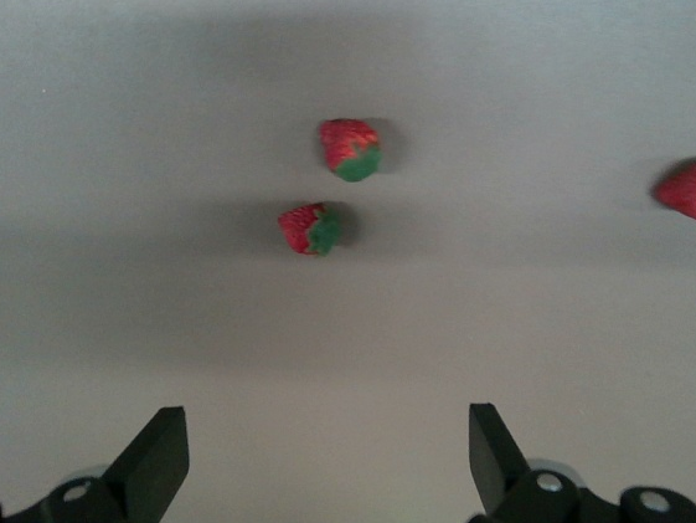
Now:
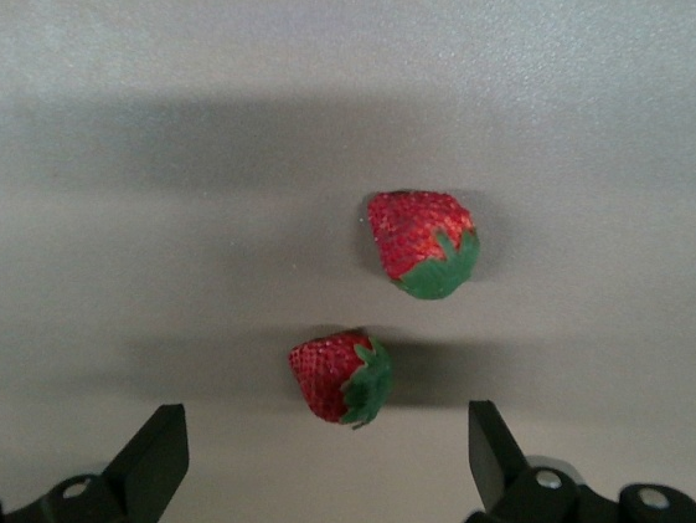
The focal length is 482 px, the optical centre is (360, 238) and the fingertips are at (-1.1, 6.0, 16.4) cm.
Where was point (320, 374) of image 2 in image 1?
[294, 226]
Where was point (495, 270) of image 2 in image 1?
[396, 167]
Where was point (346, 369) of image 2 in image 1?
[309, 222]
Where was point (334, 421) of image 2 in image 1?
[303, 252]
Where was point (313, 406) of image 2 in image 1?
[291, 245]
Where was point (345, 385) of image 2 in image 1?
[308, 231]
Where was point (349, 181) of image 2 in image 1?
[306, 107]
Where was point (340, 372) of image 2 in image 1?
[305, 224]
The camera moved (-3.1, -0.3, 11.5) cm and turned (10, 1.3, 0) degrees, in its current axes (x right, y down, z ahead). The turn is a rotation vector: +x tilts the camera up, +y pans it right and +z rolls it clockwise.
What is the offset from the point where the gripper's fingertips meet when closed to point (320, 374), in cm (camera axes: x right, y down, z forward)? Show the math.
Match in image 1: (294, 226)
Lens distortion: small
Without the rotation = (294, 226) rotated by (-10, -1.3, 0) degrees = (282, 311)
Disparity in y = 311 − 374 = -63 px
Pixels from centre = 311 − 238 = 73 px
Depth = (focal length × move down − pixels from centre × move ahead) / disparity = (482 × (-0.3) − 73 × 11.5) / (-63) = (-144.6 − 839.5) / (-63) = -984.1 / (-63) = 15.6 cm
Right of the camera = (x − centre x) × depth / focal length = (320 − 360) × 15.6 / 482 = -1.3 cm
Down from the camera = (y − centre y) × depth / focal length = (374 − 238) × 15.6 / 482 = 4.4 cm
Offset = (right, down, depth) − fingertips = (-1.3, 4.4, 15.6) − (-1.1, 6.0, 16.4) = (-0.2, -1.6, -0.8) cm
Between the fingers? maybe
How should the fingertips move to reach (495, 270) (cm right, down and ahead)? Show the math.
Match in image 1: (396, 167)
Lens distortion: small
Without the rotation = (396, 167) rotated by (-10, -1.3, 0) degrees = (385, 252)
Disparity in x = 385 − 495 = -110 px
Pixels from centre = 385 − 360 = 25 px
Depth = (focal length × move right − pixels from centre × move ahead) / disparity = (482 × (-3.1) − 25 × 11.5) / (-110) = (-1494.2 − 287.5) / (-110) = -1781.7 / (-110) = 16.2 cm
Right of the camera = (x − centre x) × depth / focal length = (495 − 360) × 16.2 / 482 = 4.5 cm
Down from the camera = (y − centre y) × depth / focal length = (270 − 238) × 16.2 / 482 = 1.1 cm
Offset = (right, down, depth) − fingertips = (4.5, 1.1, 16.2) − (-1.1, 6.0, 16.4) = (5.6, -4.9, -0.2) cm
Between the fingers? no
